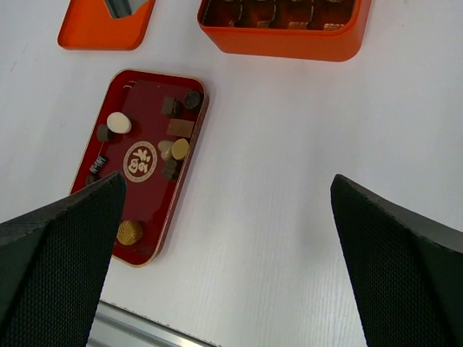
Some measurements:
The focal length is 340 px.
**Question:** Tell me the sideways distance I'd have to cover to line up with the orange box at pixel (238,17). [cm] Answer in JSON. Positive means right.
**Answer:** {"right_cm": 0.8}

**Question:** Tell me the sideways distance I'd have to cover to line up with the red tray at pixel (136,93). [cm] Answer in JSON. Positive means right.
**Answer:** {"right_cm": -13.6}

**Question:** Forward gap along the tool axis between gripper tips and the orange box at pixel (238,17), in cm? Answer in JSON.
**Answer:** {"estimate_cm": 28.8}

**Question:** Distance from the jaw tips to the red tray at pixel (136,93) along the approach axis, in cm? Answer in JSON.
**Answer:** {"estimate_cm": 27.8}

